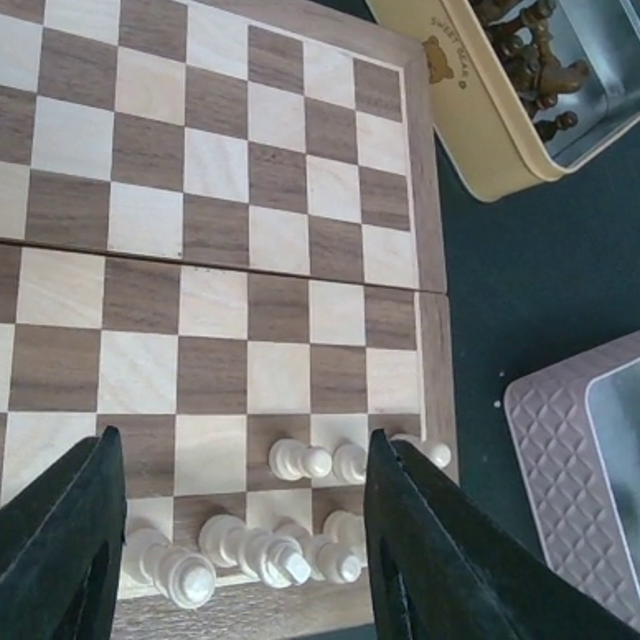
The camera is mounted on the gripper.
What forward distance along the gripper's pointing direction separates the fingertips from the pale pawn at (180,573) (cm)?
About 6 centimetres

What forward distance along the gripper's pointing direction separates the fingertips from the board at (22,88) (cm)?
About 17 centimetres

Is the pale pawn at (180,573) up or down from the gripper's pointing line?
Down

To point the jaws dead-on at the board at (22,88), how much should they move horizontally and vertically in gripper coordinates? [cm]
Left: 9 centimetres; up: 2 centimetres

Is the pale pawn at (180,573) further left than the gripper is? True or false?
True

